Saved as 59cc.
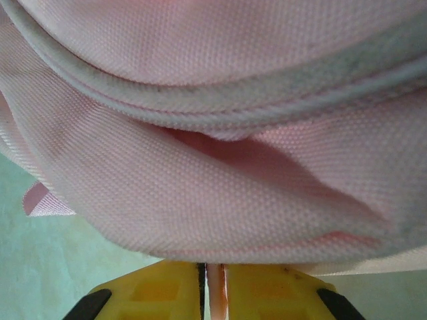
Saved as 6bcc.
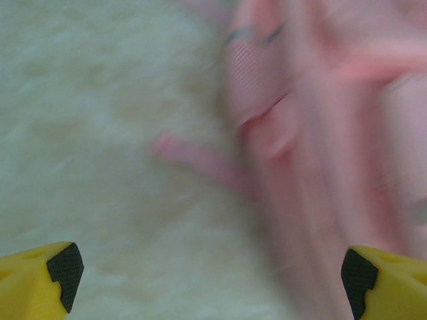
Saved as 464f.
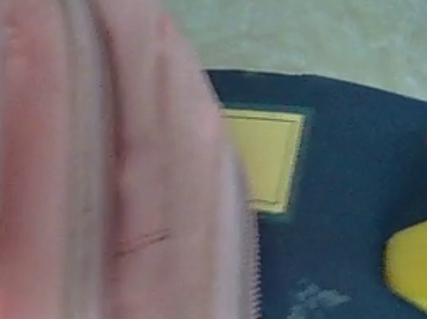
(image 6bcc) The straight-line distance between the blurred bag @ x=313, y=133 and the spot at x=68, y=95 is 25.2 cm.
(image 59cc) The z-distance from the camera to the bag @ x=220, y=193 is 5.9 cm.
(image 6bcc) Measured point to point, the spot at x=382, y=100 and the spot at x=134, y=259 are 21.2 cm apart.
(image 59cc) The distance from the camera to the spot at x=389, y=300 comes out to 8.3 cm.
